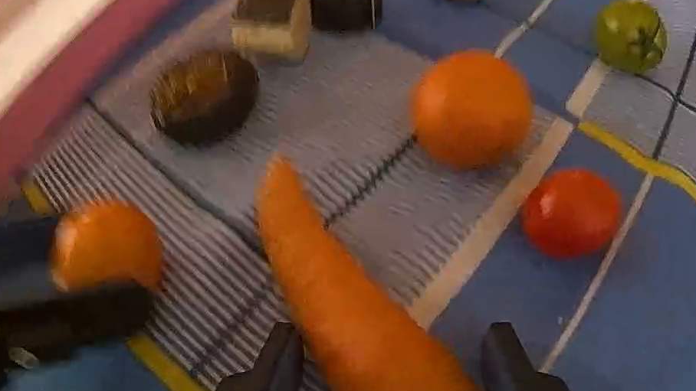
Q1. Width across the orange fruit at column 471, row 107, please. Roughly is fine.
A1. 4 cm

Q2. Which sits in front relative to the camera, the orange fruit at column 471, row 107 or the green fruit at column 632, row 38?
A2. The orange fruit

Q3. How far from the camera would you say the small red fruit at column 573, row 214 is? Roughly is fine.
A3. 13 cm

